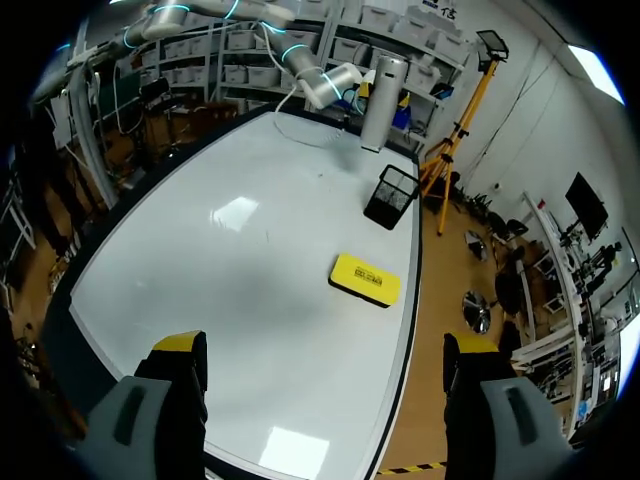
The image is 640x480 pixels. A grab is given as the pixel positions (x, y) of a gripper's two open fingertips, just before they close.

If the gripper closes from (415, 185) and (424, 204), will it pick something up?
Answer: No

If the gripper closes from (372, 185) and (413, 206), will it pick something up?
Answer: Yes

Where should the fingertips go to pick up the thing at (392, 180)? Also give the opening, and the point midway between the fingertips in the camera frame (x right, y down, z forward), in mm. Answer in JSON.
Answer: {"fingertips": [[376, 179], [415, 202]], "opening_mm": 90, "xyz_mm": [141, -108, 394]}

